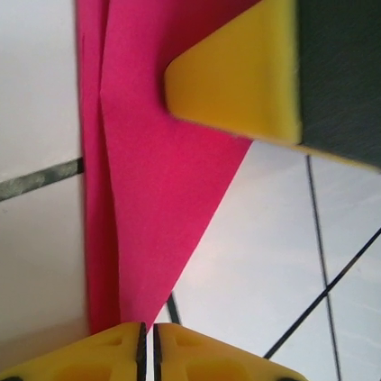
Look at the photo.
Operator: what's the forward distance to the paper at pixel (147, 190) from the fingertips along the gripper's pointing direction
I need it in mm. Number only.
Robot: 28
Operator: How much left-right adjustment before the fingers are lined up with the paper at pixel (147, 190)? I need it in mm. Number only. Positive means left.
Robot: +1
